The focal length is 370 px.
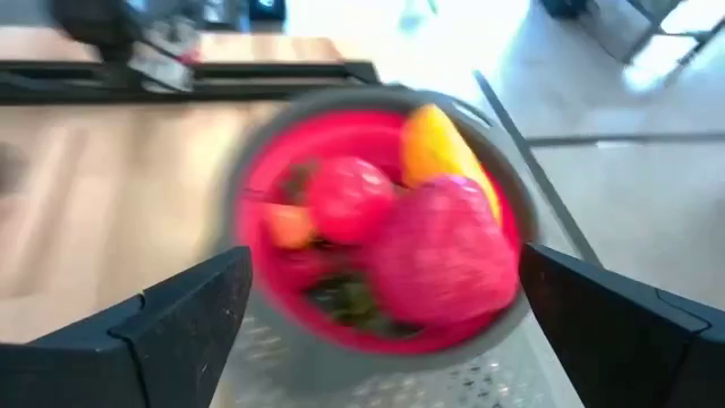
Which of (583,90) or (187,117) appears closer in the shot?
(187,117)

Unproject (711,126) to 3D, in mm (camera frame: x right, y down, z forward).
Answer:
(2338, -504, 2426)

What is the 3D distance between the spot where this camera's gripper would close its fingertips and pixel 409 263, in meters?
0.06

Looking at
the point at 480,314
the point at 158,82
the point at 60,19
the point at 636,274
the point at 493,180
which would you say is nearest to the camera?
the point at 480,314

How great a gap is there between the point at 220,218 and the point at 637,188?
7.614 ft

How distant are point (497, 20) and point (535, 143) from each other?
1400mm

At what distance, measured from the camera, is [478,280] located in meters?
0.17

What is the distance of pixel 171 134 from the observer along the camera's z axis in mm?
504

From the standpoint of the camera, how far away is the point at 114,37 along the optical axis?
1.444 feet

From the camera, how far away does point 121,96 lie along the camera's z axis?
20.21 inches

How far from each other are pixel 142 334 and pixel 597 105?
112.77 inches

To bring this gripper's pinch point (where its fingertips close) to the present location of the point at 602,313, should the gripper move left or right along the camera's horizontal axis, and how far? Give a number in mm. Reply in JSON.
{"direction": "right", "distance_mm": 40}

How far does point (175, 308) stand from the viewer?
0.227 ft

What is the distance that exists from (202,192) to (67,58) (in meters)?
0.32

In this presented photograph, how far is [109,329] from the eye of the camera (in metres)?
0.06

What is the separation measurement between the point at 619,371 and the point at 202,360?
0.281ft

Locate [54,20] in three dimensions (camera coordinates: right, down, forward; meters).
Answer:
(-0.346, -0.206, 0.414)

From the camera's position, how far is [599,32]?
2.97 meters

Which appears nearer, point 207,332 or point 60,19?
point 207,332

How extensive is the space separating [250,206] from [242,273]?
0.13 metres

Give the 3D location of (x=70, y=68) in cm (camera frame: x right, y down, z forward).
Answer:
(-41.0, -19.0, 51.7)

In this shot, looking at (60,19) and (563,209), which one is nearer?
(60,19)

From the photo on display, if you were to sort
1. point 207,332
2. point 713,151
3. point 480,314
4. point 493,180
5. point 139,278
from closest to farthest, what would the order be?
point 207,332 < point 480,314 < point 493,180 < point 139,278 < point 713,151

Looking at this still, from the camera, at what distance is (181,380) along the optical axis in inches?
2.84

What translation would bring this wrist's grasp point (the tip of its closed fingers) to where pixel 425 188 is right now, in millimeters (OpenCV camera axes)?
(22, -25, 78)

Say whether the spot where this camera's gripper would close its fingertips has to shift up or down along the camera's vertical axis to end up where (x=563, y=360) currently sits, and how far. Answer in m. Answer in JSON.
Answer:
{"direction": "down", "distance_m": 0.020}

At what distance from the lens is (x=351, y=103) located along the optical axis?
276 millimetres
